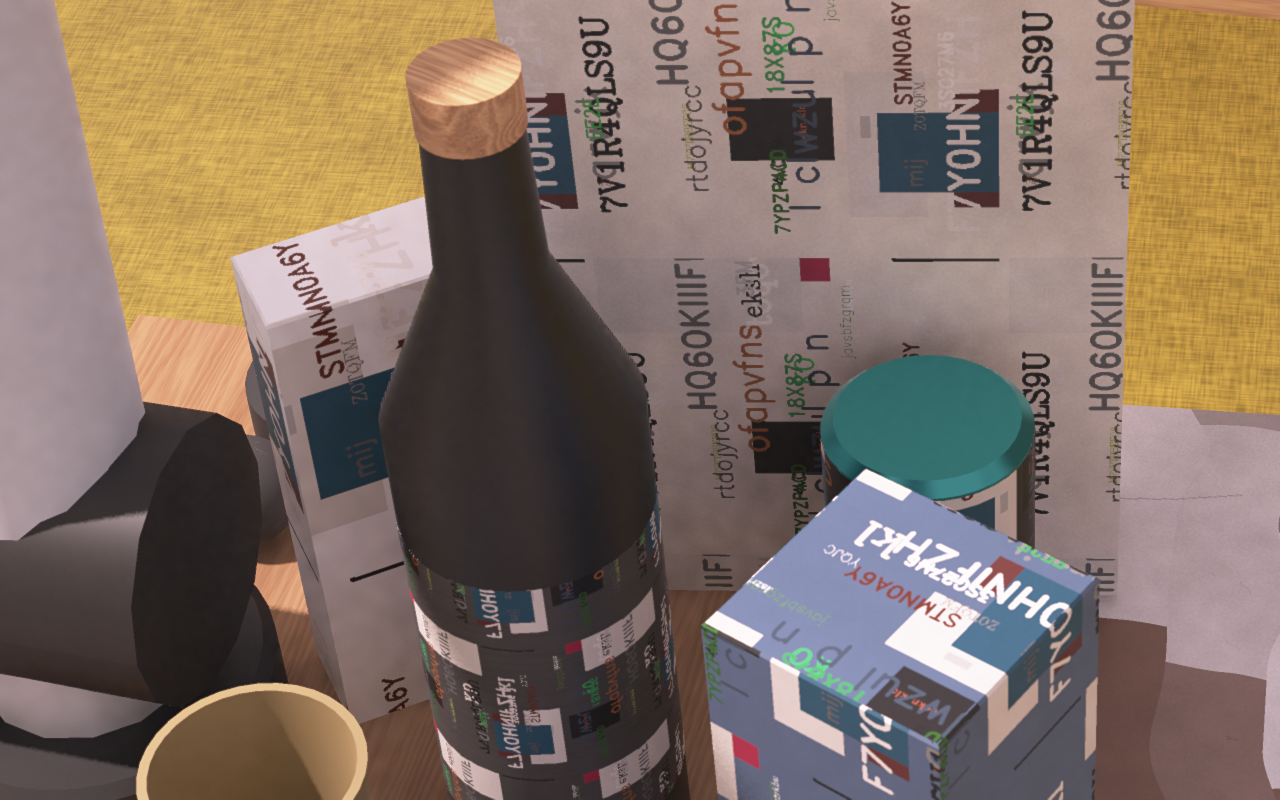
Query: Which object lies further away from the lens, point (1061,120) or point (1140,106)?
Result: point (1140,106)
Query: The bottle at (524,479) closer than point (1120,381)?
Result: yes
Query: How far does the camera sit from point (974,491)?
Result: 912 mm
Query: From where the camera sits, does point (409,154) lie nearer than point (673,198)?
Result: no
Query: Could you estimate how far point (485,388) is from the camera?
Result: 818 mm
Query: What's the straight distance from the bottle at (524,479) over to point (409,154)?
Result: 1504 mm
